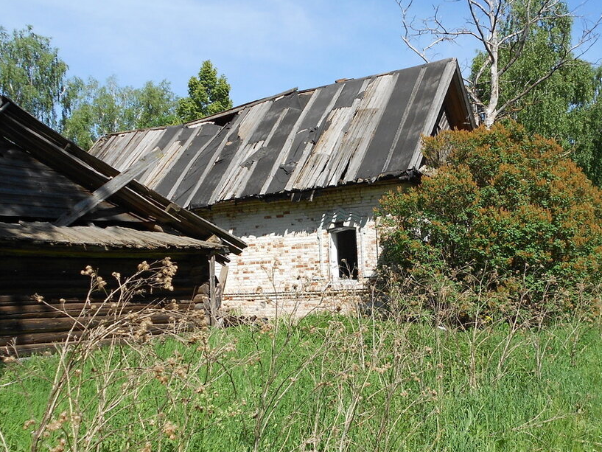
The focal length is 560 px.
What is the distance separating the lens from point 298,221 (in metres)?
14.9

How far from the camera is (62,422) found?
239 cm

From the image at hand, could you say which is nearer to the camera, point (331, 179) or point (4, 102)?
point (4, 102)

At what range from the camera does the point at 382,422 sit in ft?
12.1

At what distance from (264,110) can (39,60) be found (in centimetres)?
2566

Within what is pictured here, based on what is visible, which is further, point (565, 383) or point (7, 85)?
point (7, 85)

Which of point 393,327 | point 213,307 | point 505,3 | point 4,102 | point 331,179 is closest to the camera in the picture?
point 393,327

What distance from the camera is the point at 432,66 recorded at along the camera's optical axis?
1579 cm

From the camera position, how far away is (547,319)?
31.1 feet

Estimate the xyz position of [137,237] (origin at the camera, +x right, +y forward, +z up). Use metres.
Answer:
(-2.77, 9.75, -0.21)

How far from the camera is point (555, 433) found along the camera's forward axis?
465 centimetres

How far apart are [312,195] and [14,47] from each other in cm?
3130

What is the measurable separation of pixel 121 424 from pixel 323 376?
54.3 inches

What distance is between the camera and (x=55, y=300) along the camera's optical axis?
9025mm

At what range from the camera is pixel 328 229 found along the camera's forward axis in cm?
1440

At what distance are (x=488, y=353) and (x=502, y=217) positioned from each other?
4327 millimetres

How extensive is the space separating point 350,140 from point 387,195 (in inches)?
114

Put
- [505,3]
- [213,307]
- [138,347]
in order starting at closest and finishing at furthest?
1. [138,347]
2. [213,307]
3. [505,3]

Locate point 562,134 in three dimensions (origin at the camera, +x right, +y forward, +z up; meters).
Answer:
(10.37, 21.76, 3.62)

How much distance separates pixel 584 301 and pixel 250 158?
10.00m

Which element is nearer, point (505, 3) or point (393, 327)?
point (393, 327)

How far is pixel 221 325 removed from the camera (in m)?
10.2

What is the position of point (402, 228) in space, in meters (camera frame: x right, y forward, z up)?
(2.12, 11.58, -0.05)
